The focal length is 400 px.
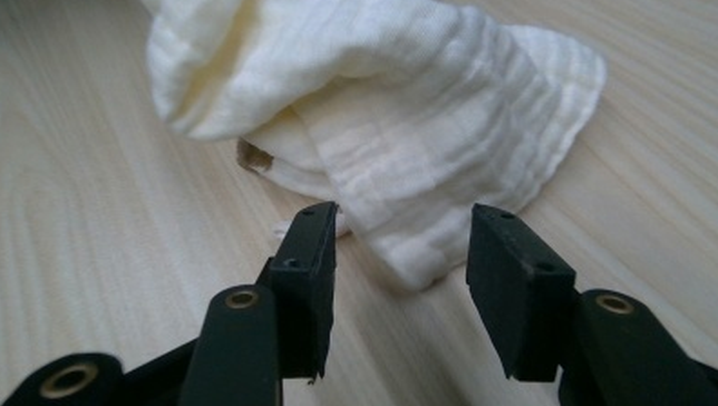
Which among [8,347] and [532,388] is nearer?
[532,388]

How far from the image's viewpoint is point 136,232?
5.65 inches

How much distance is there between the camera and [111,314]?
0.130 meters

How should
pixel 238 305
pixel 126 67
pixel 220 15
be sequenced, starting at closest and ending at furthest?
pixel 238 305
pixel 220 15
pixel 126 67

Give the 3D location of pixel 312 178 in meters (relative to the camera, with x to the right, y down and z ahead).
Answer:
(-0.015, -0.008, 0.130)

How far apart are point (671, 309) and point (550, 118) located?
6.9 centimetres

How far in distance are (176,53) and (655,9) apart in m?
0.198

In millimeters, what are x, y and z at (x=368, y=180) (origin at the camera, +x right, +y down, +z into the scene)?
(3, -7, 118)

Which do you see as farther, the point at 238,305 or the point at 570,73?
the point at 570,73

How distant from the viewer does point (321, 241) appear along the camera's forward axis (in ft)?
0.262

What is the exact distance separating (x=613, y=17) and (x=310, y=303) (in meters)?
0.188

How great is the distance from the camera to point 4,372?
12.4 cm

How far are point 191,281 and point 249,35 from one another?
8.1 centimetres

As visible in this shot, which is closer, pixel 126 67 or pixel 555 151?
pixel 555 151

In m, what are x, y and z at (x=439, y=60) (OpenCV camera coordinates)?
(0.021, -0.038, 0.104)

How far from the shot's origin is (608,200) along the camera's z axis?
0.432ft

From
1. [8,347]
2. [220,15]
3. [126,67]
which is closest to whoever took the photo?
[220,15]

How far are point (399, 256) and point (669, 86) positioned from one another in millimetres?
129

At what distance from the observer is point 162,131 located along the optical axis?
16.6 cm

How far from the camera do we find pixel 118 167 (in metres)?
0.159

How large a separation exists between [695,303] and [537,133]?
0.225 feet

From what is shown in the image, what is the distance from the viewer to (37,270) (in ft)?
0.460

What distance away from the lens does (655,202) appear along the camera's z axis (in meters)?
0.130
